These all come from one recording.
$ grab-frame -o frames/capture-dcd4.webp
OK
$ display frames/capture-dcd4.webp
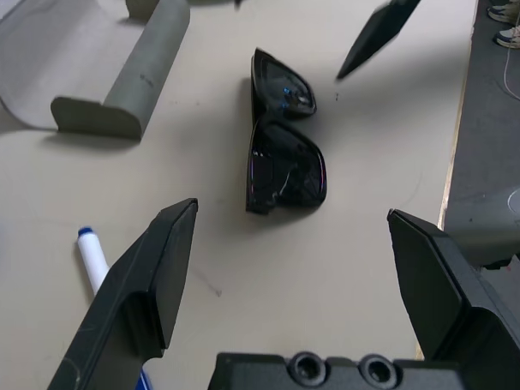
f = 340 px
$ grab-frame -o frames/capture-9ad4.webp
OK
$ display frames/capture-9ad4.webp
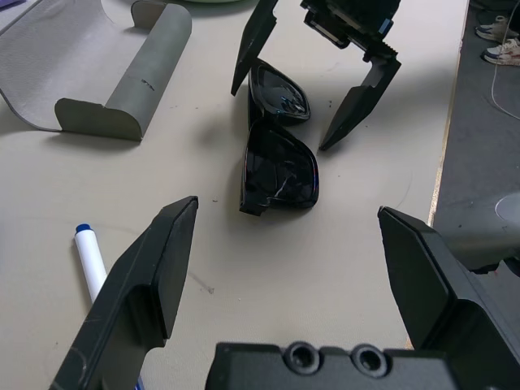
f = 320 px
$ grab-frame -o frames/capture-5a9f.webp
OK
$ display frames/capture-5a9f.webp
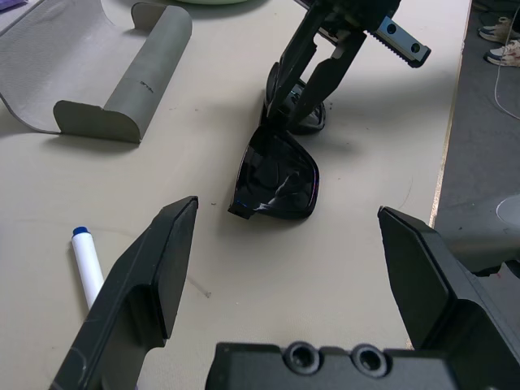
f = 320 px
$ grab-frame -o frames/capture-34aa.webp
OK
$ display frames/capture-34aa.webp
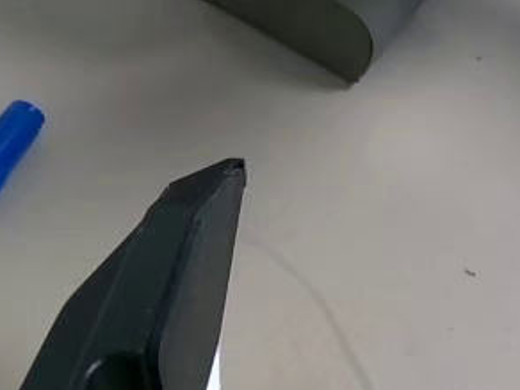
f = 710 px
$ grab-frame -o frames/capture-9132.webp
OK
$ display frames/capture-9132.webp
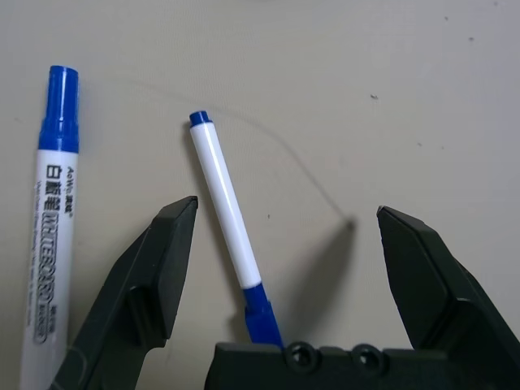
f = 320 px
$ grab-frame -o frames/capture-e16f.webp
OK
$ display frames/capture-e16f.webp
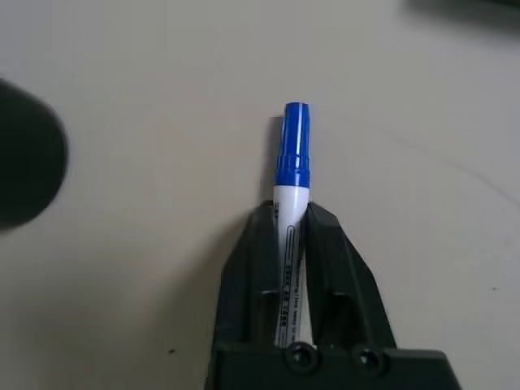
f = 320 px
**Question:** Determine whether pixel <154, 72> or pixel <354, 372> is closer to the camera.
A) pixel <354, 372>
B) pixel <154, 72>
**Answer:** A

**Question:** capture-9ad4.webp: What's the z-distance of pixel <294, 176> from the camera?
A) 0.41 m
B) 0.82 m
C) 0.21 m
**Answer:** C

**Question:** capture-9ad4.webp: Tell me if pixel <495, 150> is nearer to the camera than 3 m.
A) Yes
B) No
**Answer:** A

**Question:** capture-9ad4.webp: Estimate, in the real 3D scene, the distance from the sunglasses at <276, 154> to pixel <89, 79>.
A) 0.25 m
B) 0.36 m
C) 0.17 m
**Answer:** C

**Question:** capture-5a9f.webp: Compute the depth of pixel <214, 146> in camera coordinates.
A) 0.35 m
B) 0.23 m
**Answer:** B

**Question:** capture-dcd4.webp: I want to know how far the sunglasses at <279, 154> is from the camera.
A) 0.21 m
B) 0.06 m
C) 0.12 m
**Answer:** A

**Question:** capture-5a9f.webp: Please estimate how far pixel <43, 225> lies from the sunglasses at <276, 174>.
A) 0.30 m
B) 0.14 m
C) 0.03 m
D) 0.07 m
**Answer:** B

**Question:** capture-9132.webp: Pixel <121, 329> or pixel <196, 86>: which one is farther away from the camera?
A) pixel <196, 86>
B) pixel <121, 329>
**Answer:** A

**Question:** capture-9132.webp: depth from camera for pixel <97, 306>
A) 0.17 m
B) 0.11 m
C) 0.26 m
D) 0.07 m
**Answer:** D

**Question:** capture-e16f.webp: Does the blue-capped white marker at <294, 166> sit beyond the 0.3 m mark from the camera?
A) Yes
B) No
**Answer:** B

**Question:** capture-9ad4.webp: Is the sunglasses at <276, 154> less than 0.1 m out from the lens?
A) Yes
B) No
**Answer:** B

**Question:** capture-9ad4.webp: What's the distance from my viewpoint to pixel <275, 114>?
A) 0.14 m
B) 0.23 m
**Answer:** B

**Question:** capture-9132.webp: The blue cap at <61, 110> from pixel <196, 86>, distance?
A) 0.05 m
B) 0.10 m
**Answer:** A

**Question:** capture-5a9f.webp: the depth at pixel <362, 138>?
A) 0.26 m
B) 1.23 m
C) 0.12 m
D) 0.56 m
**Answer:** A

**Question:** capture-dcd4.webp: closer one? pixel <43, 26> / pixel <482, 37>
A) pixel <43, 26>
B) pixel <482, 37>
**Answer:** A

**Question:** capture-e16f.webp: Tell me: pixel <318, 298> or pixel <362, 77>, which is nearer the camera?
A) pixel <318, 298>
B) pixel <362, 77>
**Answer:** A

